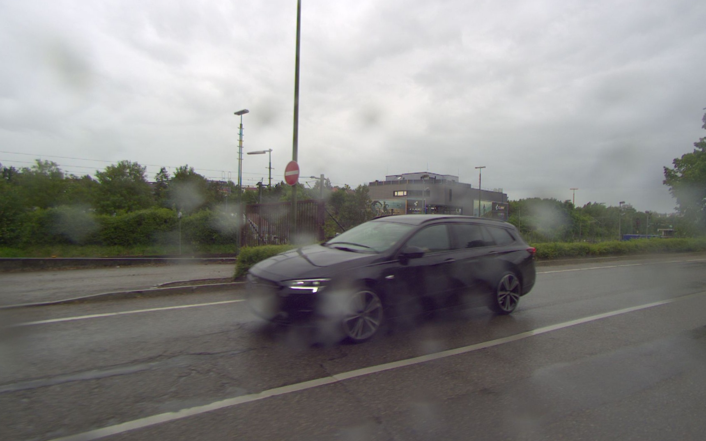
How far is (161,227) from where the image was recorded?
154ft

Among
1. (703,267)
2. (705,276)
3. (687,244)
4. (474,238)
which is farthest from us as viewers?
(687,244)

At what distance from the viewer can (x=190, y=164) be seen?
57.8 m

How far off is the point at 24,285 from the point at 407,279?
7201mm

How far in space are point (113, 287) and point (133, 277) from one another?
1.86 meters

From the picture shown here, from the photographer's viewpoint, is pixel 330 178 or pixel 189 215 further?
pixel 189 215

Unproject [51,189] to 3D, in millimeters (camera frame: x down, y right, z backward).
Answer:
(-3500, -35597, -47119)

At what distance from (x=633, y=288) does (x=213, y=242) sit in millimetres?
48252

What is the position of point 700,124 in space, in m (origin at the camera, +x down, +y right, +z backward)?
(-6.13, 22.96, -27.19)

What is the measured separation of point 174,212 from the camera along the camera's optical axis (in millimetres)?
48768

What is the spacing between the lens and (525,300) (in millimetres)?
6876

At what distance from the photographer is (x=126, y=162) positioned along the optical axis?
52.2 metres

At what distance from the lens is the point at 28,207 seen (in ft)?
150

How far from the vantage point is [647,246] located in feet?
59.1

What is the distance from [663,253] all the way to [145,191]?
53.4 metres

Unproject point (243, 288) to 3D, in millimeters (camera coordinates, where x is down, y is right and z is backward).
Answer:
(1218, -2059, -7532)

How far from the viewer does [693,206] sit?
26.4m

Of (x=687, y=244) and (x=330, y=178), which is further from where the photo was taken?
(x=687, y=244)

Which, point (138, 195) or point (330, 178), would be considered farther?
point (138, 195)

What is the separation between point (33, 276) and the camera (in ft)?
27.7

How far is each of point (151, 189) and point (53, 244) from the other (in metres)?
14.8

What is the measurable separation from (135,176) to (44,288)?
51.1 meters

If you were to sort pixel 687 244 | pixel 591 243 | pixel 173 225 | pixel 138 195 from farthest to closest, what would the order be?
pixel 138 195, pixel 173 225, pixel 687 244, pixel 591 243
